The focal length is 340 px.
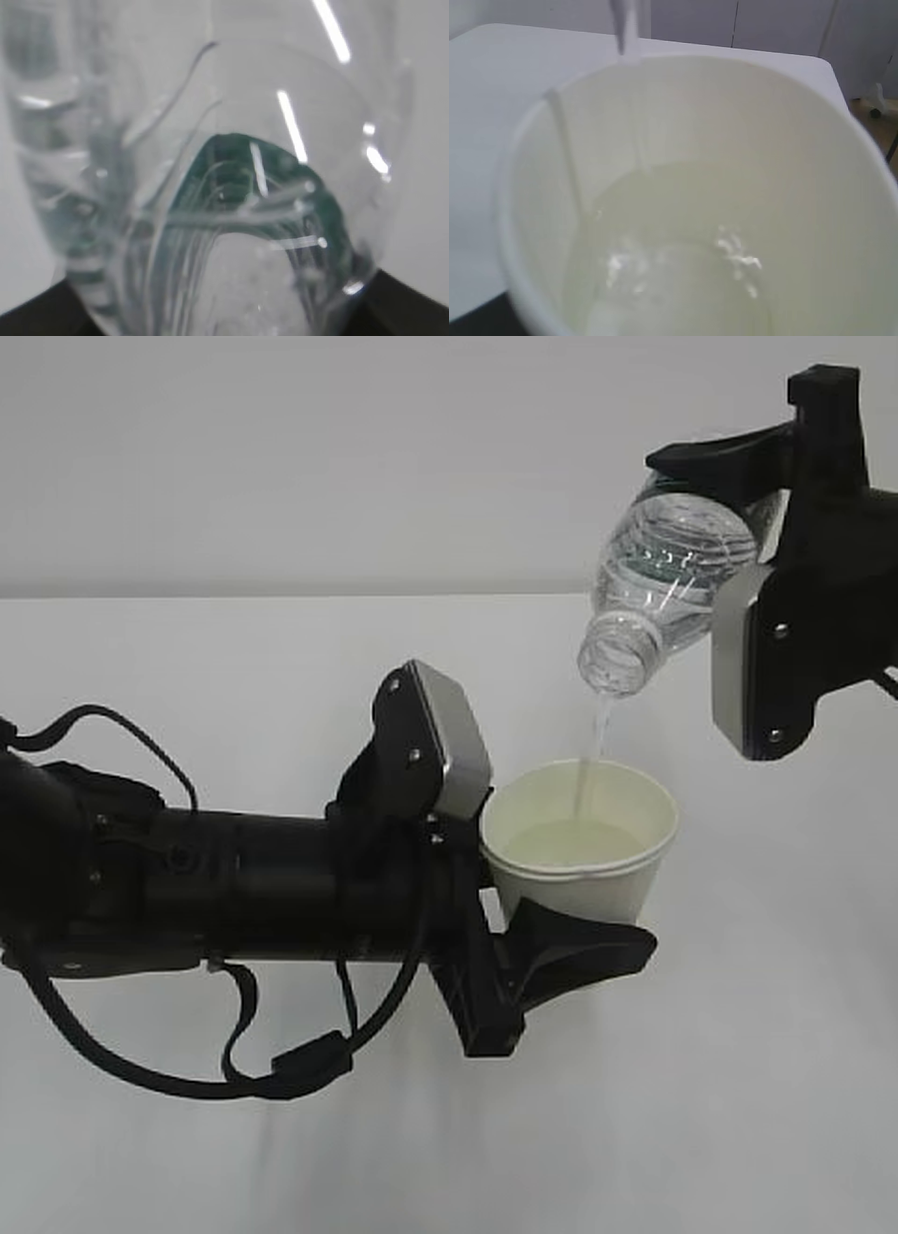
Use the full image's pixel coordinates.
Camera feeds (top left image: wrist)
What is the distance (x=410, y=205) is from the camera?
26.3 cm

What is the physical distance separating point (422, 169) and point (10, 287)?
1.271ft

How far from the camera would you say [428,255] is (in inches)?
9.95

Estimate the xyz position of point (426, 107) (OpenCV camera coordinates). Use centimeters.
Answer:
(16.1, -3.8, 27.9)

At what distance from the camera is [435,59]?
28.5 centimetres

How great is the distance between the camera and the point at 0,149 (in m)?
0.342

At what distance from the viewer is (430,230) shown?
25.7cm

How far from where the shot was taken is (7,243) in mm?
347

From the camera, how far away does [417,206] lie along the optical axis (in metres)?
0.262

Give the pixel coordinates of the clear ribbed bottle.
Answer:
[210, 140]

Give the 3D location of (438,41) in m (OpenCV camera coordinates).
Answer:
(0.178, -0.095, 0.290)

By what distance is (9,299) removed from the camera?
1.107 feet

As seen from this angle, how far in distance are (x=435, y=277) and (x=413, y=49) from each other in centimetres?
18.3

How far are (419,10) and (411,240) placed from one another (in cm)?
19.3
